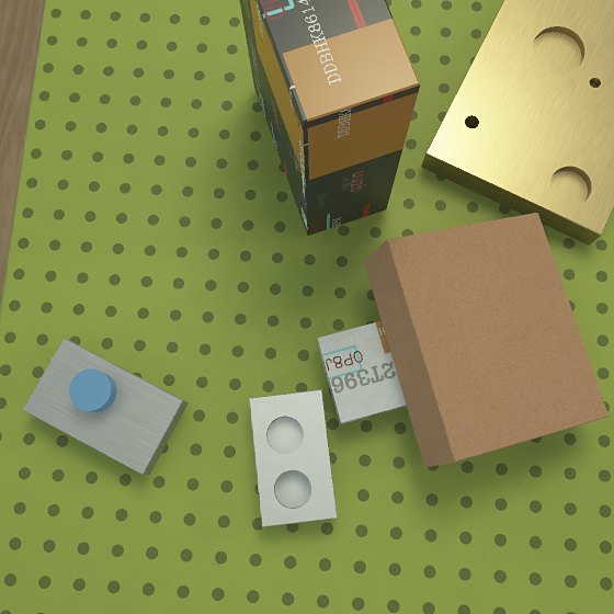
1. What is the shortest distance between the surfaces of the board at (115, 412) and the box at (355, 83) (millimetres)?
130
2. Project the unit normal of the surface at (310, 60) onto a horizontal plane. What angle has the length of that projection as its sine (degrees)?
0
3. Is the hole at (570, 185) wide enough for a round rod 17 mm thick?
yes
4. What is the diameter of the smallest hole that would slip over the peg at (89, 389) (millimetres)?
24
